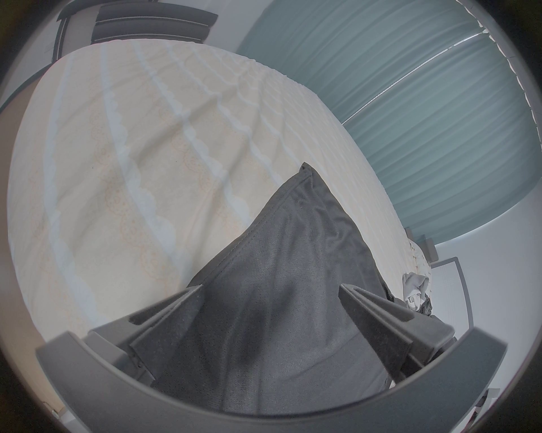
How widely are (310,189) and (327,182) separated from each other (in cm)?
8.6

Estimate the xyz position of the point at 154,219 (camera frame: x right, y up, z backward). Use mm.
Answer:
(-88, -2, -93)

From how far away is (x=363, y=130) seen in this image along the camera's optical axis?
1.119m

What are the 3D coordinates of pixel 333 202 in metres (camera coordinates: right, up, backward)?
(0.111, 0.026, -0.246)

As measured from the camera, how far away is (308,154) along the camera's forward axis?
0.284 meters

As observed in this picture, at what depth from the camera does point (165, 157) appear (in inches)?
4.45

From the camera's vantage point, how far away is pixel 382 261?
32.5 centimetres

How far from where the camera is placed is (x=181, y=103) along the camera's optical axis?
14.1 centimetres

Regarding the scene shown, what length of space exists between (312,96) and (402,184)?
1225 millimetres

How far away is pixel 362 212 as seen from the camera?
1.143 ft

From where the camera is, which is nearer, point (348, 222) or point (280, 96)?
point (348, 222)

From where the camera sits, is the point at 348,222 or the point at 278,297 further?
the point at 348,222

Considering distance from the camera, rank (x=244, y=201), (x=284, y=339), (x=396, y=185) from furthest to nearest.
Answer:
(x=396, y=185)
(x=244, y=201)
(x=284, y=339)

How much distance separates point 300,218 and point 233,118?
0.579ft

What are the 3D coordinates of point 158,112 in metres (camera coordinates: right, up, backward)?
(-0.127, 0.119, -0.118)

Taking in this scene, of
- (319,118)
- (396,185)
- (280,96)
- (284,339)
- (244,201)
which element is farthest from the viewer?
(396,185)

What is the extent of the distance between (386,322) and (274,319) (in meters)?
0.090

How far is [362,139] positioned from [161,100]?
1.584 m

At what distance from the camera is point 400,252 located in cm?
53.7

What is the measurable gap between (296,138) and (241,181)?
0.661ft

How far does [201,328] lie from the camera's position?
8.0 centimetres

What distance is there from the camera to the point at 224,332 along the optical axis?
85 mm

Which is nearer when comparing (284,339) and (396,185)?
(284,339)
